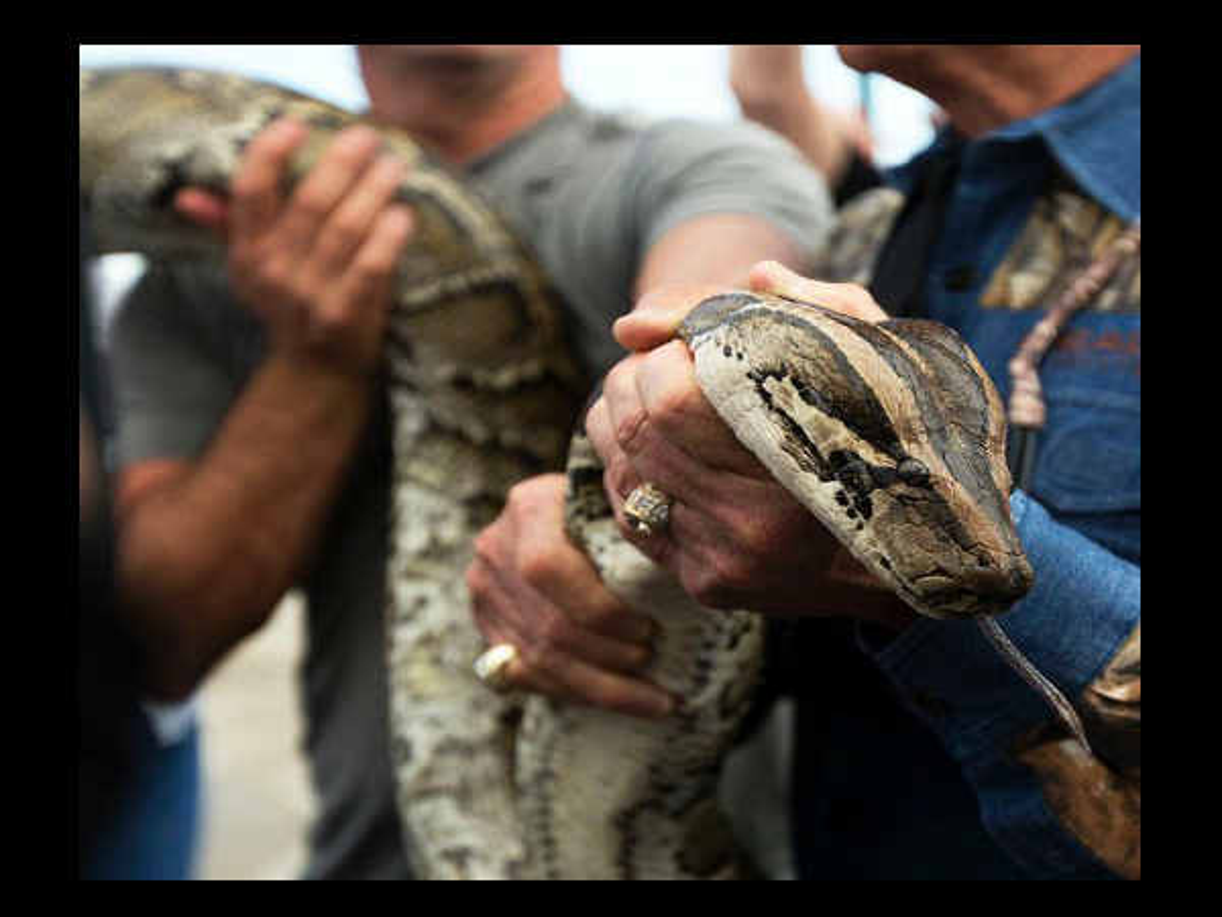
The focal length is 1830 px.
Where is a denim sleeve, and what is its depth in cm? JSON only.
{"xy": [1021, 716], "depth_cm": 90.2}
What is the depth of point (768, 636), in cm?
105.5
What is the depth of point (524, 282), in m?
1.29
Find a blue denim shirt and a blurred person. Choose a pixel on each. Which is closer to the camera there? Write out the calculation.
Blue denim shirt: pixel (1064, 473), depth: about 94.3 cm
Blurred person: pixel (310, 369), depth: about 127.1 cm
Depths: 94.3 < 127.1
Closer to the camera: blue denim shirt
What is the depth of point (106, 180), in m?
1.35
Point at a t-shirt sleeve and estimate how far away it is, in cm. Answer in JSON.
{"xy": [726, 180], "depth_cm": 117.6}
